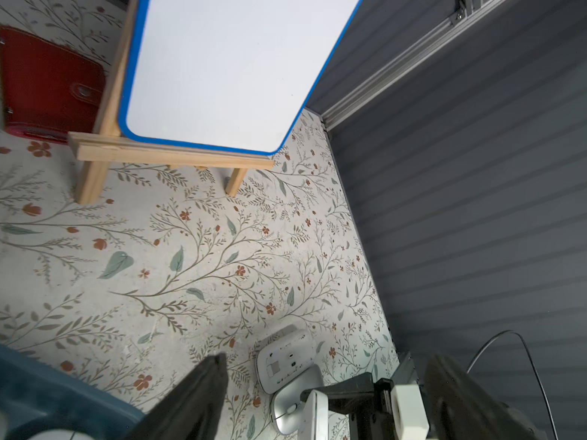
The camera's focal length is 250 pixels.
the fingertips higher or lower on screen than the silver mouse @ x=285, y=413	Higher.
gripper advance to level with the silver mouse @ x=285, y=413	13.3 cm.
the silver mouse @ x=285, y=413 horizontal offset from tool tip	5.1 cm to the left.
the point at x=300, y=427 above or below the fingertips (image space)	Below.
